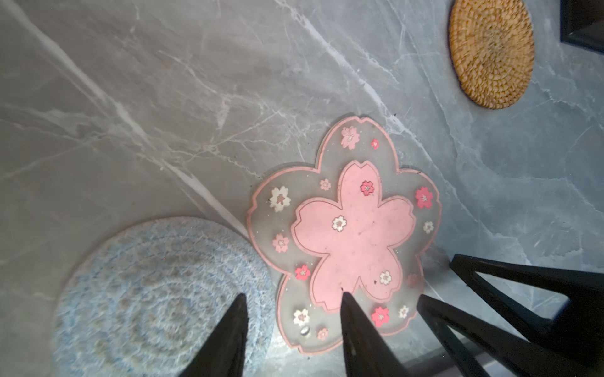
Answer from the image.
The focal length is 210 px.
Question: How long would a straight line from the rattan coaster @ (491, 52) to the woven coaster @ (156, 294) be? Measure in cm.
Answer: 30.3 cm

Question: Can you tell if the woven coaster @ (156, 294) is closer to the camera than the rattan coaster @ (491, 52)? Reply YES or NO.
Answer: YES

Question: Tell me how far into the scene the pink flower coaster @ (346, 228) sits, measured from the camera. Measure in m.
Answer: 0.150 m

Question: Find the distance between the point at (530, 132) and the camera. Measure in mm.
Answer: 213 mm

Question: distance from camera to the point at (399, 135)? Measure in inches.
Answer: 6.4 in

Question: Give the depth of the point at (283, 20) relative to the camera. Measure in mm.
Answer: 131 mm

